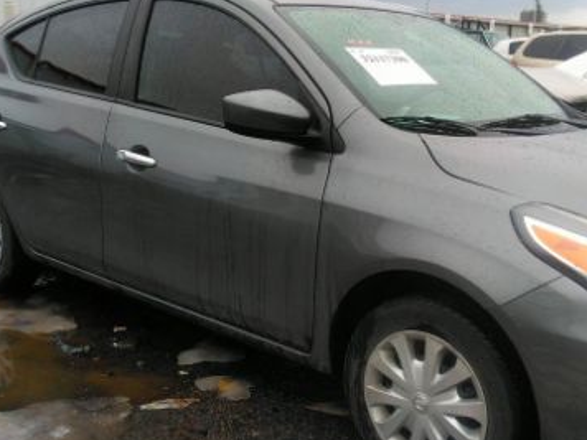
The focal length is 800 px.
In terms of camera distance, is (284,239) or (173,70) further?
(173,70)

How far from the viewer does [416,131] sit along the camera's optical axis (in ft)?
9.14

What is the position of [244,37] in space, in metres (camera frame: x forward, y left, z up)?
(3.22, 0.19, 0.72)

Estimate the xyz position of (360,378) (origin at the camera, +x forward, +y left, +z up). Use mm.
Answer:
(2737, -230, -544)

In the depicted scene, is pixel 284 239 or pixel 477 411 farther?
pixel 284 239

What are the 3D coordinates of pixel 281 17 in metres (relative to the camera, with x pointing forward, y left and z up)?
(3.15, 0.04, 0.78)

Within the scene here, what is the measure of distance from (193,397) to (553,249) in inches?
69.5

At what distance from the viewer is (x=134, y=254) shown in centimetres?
353

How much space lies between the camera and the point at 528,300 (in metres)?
2.22

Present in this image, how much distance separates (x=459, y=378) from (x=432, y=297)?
0.86 ft

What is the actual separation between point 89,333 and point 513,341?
2.50 m

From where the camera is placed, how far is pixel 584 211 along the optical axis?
2341mm

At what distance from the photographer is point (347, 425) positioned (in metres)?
3.15

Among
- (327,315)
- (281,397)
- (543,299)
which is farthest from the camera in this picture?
(281,397)

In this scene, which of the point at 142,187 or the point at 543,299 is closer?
the point at 543,299

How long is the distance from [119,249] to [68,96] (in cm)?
81

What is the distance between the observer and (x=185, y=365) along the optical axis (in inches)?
147

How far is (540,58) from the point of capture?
38.0ft

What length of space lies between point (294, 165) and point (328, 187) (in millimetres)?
190

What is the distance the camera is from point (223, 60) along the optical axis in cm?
330

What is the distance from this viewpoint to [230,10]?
10.8 feet

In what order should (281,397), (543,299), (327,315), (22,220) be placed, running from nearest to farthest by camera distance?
1. (543,299)
2. (327,315)
3. (281,397)
4. (22,220)

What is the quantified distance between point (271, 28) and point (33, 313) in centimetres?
221
